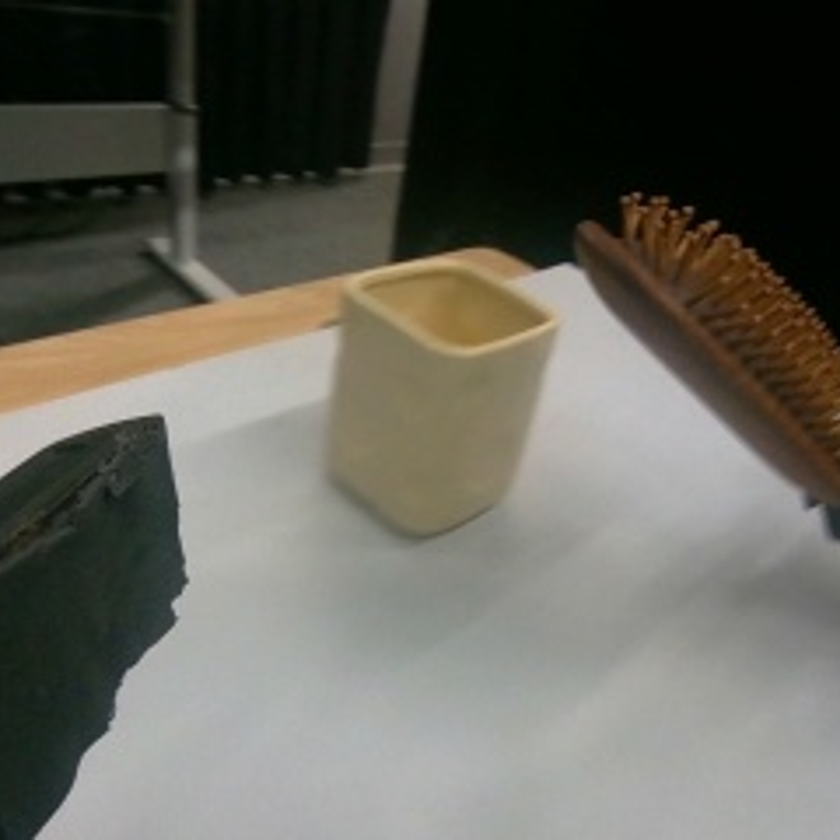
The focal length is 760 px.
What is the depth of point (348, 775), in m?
0.269
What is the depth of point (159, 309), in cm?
172.5
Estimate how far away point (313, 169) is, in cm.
258.4
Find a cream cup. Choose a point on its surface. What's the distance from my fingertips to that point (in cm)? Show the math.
Where the fingertips would meet: at (543, 470), depth ≈ 11.4 cm
Cream cup: at (439, 393), depth ≈ 32.3 cm
Forward = object depth - fingertip depth = 32.3 - 11.4 = 20.9 cm
Right of the fingertips ≈ -2.7 cm
Down from the fingertips ≈ -1.9 cm
Straight-line distance = sqrt(forward^2 + right^2 + down^2) = sqrt(20.9^2 + (-2.7)^2 + (-1.9)^2) = 21.2 cm
